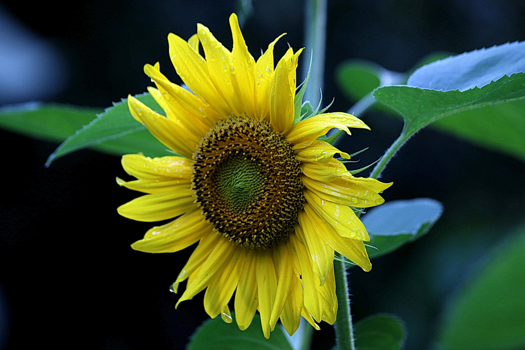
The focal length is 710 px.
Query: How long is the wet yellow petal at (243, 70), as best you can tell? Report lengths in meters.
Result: about 0.05 meters
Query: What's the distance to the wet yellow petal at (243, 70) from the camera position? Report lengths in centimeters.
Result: about 32 centimeters
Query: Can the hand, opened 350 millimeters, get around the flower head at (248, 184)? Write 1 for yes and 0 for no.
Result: 1
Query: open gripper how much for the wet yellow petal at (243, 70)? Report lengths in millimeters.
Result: about 11 millimeters
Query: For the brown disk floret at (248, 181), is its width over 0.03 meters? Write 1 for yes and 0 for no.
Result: 1
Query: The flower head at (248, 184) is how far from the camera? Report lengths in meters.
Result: about 0.35 meters
